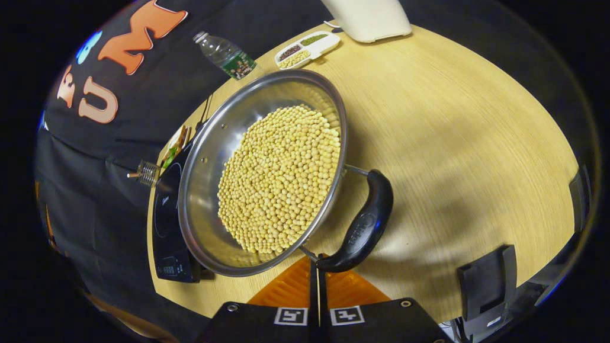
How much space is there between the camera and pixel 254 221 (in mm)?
203

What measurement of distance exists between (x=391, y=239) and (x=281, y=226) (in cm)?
10.4

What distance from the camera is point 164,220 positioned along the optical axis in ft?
1.052

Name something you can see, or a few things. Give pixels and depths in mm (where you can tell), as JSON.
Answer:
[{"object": "water bottle", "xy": [225, 55]}, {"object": "induction cooktop", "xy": [166, 224], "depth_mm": 310}, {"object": "white appliance", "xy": [367, 10]}, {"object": "pot", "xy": [263, 173], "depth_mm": 224}]

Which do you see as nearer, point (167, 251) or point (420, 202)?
point (420, 202)

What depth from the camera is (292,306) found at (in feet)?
0.234

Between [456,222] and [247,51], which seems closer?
[456,222]

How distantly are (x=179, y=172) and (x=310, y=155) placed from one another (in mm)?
309

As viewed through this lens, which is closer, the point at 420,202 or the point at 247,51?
the point at 420,202

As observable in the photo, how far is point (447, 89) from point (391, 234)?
0.192 m

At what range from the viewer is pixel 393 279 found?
0.119 m

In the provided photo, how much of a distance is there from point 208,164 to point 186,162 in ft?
0.122

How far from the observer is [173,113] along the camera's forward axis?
649 mm

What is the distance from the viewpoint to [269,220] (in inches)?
7.53

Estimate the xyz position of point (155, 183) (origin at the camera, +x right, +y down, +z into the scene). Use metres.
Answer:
(-0.602, 0.050, 0.586)

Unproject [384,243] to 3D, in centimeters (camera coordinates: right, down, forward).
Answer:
(6.6, 6.9, 13.8)

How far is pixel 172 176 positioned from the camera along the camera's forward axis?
0.364 meters

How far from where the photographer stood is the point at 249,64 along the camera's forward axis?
0.313 m
